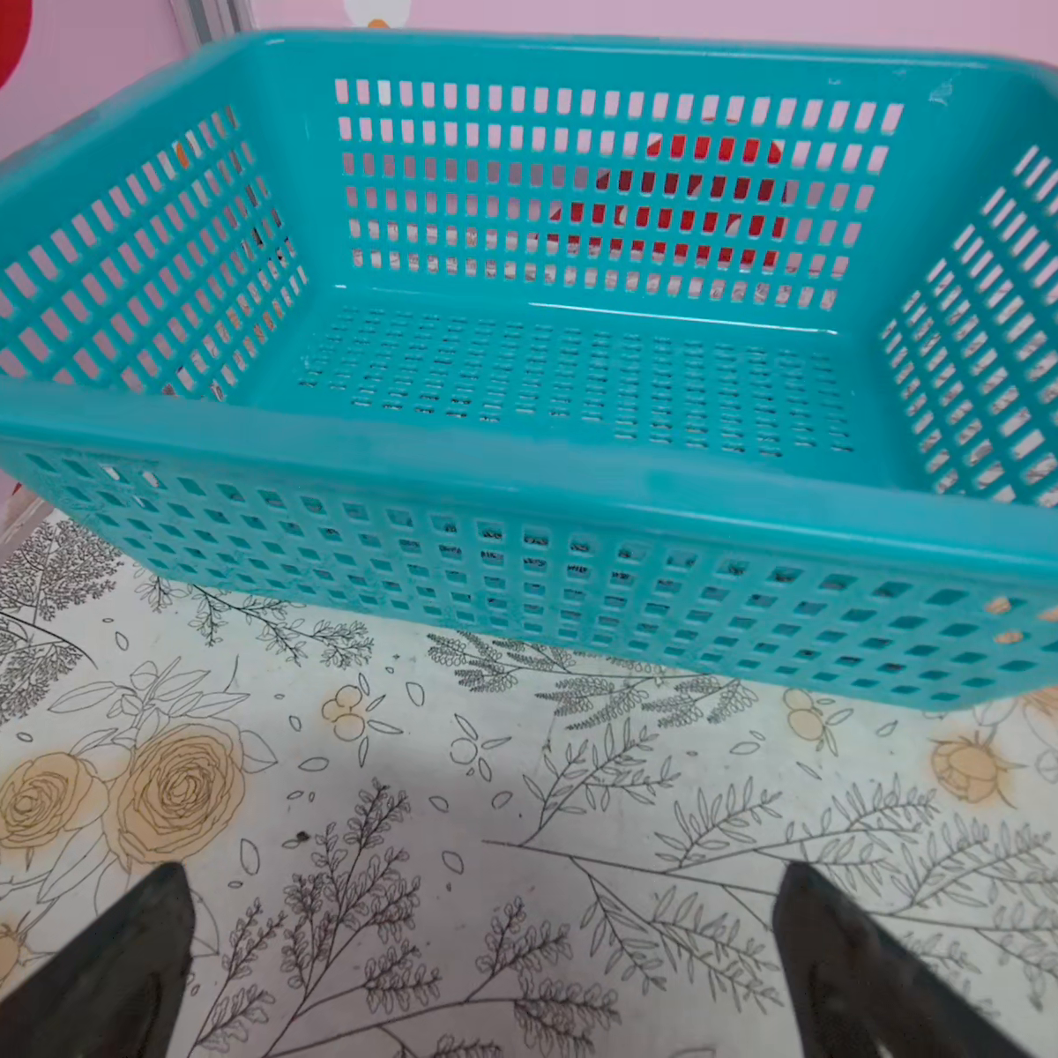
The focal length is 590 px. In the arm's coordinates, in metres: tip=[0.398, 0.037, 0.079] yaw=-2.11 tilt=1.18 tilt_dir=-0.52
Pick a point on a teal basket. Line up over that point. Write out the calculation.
Teal basket: at (398, 459)
Spot straight below the gripper: (493, 973)
Offset right in the picture ≈ -0.013 m
Offset up in the picture ≈ 0.054 m
Picture right, in the arm's axes = (cos(yaw), sin(yaw)) = (cos(-2.11), sin(-2.11)) = (-0.513, -0.858)
Picture up, in the arm's axes = (-sin(yaw), cos(yaw)) = (0.858, -0.513)
Move = offset right · picture right + offset up · picture up = -0.013 · (-0.513, -0.858) + 0.054 · (0.858, -0.513) = (0.053, -0.017) m
Target = tip + move = (0.398, 0.037) + (0.053, -0.017) = (0.451, 0.020) m
Distance to move = √(0.053² + (-0.017)²) = 0.056 m
Lined up before the move (within 0.02 m)? 0.056 ≥ 0.02, so no
